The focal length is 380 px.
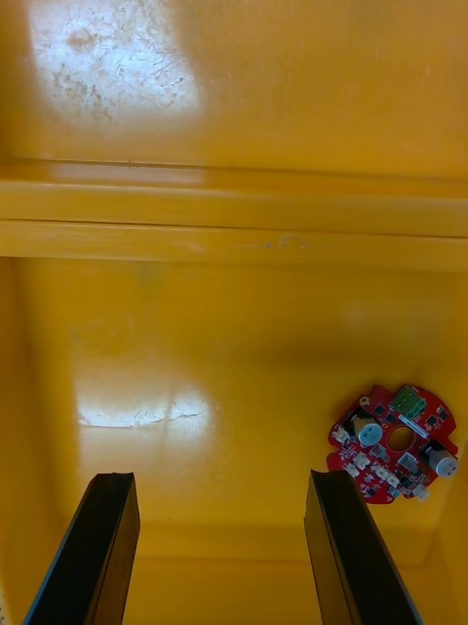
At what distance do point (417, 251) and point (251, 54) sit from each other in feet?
0.404

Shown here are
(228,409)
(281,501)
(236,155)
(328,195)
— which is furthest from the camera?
(281,501)

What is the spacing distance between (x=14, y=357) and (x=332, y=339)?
0.195 m

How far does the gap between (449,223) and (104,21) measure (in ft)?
0.594

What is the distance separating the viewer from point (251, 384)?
251mm

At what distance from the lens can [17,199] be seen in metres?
0.148

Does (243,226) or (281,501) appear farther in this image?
(281,501)

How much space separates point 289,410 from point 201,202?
0.165 metres

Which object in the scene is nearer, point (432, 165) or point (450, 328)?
point (432, 165)

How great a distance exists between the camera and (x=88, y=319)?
0.773 ft

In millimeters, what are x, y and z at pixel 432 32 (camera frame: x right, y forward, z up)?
(99, 181, 129)

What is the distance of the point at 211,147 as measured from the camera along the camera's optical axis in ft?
0.658

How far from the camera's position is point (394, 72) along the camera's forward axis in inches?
7.36

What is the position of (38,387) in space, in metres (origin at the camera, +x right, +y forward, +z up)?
(-0.124, 0.253, -0.056)

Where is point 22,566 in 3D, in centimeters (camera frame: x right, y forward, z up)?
(-13.4, 25.1, -17.5)

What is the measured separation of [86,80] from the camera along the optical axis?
7.46 inches

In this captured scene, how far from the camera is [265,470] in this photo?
278 mm

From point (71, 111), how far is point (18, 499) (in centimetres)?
23.6

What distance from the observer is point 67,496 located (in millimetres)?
290

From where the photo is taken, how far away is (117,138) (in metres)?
0.199

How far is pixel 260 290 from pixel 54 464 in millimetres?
199

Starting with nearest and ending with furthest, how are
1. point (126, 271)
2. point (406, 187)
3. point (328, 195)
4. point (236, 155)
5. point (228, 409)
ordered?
point (328, 195) < point (406, 187) < point (236, 155) < point (126, 271) < point (228, 409)

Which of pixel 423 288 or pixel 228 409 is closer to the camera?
pixel 423 288
